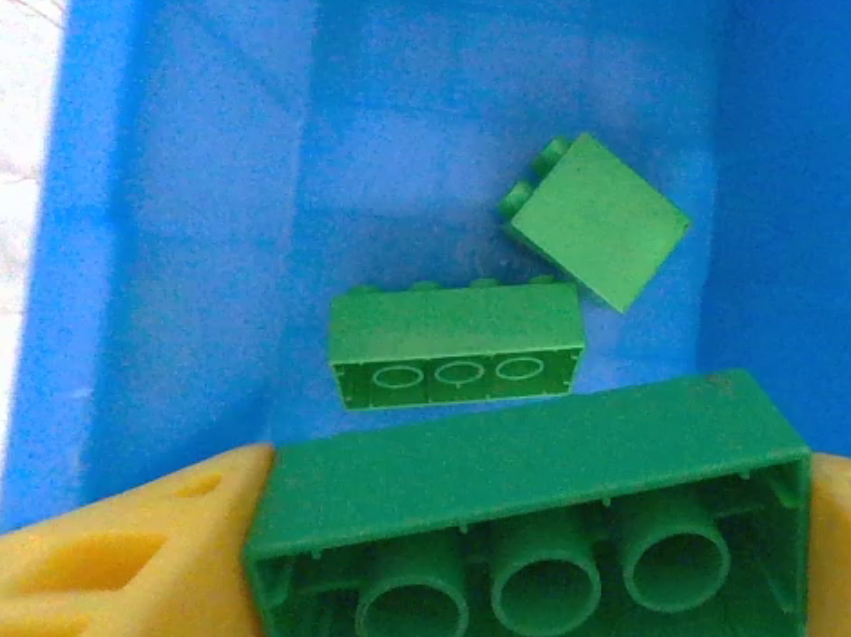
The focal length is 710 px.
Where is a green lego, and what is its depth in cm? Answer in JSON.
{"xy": [629, 522], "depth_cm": 8.3}
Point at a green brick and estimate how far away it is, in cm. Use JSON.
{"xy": [484, 341], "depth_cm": 17.7}
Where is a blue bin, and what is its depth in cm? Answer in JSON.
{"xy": [819, 6], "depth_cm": 17.2}
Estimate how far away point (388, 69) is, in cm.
21.1
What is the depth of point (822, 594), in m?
0.083
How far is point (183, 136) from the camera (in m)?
0.119
